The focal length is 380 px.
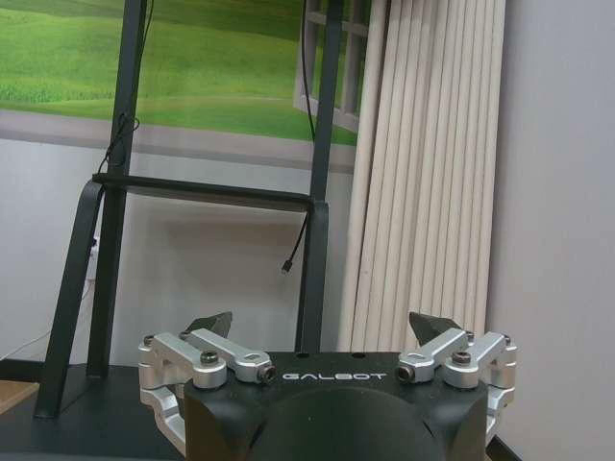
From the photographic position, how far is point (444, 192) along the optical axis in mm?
988

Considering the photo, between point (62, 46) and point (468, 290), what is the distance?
1.329 m

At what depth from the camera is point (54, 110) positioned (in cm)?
107.6

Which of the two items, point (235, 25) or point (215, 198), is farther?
point (235, 25)

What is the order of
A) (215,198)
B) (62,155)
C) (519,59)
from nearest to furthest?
(215,198)
(519,59)
(62,155)

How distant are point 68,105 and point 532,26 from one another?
1.268m

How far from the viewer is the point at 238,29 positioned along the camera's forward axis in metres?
1.093

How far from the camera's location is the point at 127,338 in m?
1.083

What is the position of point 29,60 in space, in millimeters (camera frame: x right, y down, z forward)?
(-789, -503, 1073)

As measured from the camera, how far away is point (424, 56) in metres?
0.987

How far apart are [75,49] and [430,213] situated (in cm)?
110.9

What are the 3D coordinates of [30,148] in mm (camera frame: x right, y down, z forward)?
(-787, -248, 1074)

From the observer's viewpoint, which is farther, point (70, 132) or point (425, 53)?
point (70, 132)

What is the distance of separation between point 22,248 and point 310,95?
944mm

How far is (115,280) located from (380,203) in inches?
28.28

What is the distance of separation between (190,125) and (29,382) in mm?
869

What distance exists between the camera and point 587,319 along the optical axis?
0.692 metres

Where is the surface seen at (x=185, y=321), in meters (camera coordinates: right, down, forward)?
(-0.340, 0.253, 1.091)

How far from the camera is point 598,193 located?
69.6 centimetres

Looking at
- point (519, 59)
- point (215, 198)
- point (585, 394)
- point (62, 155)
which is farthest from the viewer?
point (62, 155)

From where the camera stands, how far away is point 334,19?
991mm

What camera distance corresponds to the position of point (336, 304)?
43.51 inches

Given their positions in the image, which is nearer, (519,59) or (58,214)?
(519,59)
